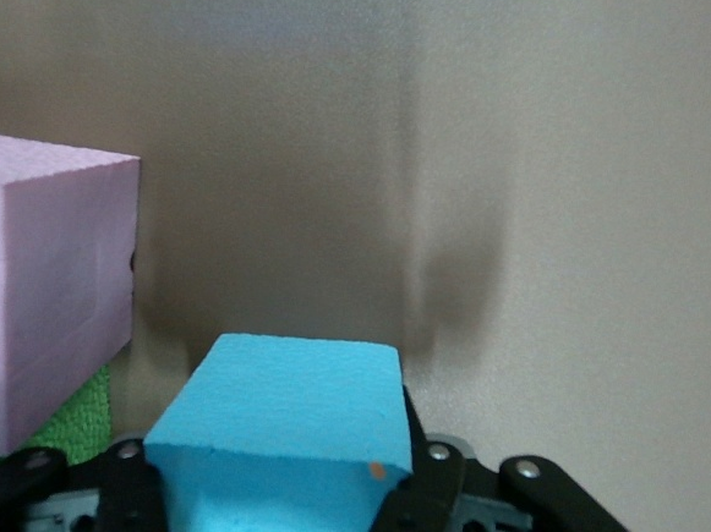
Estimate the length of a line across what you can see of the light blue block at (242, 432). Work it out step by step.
Real span ≈ 5.7 cm
Endpoints: (151, 432), (408, 432)
Span in the image = 408 - 151 = 257 px
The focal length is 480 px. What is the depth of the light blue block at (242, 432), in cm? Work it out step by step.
Distance = focal length · real span / span in the image = 480 · 5.7 / 257 = 10.6 cm
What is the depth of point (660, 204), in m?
0.137
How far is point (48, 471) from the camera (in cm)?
10.4
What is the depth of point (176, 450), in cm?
9.9
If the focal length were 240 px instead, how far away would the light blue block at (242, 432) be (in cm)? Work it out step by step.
Distance = focal length · real span / span in the image = 240 · 5.7 / 257 = 5.3 cm
